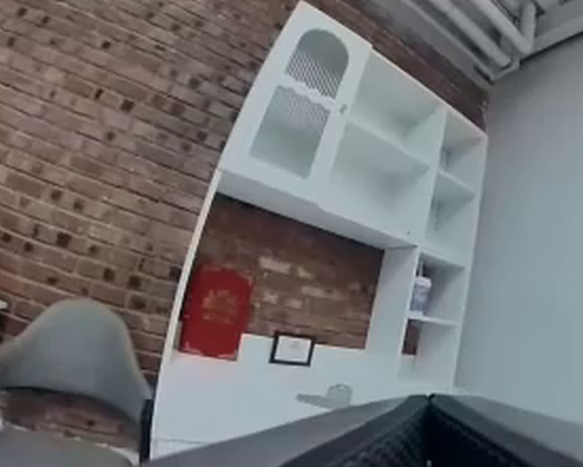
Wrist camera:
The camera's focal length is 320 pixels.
Is the distance from the camera to the clip @ (326, 398) greater than the distance to point (404, 96)?
Answer: No.
For this photo, is point (301, 303) or point (277, 191) closer to the camera?
Answer: Point (277, 191).
What's the distance from my viewpoint to point (286, 75)? Answer in inches.
Answer: About 37.8in.
